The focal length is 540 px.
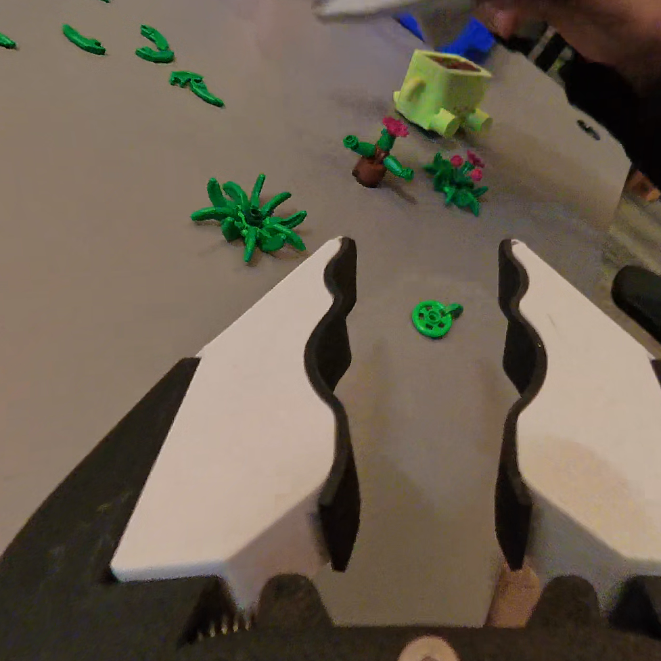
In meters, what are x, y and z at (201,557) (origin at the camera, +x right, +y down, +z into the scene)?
(-0.014, 0.026, 0.069)

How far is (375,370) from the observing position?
0.723ft

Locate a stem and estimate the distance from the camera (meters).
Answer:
[435, 318], 0.249 meters

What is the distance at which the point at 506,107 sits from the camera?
0.48 m

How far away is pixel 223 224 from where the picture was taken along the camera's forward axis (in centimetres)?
22.3

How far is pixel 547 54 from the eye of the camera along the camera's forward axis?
167.2 cm

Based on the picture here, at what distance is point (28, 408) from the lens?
16.5 cm

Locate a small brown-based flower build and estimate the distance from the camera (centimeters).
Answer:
(379,153), 28.5 centimeters

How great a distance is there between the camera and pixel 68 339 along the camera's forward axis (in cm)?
18.1

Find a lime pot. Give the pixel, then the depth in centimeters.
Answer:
(442, 93), 34.4 centimeters

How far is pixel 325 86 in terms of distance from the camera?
0.35m

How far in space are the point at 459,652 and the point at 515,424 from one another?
0.115 ft

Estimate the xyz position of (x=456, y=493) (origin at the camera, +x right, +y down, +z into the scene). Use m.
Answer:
(0.049, 0.059, 0.199)

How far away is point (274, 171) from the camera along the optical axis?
10.69 inches
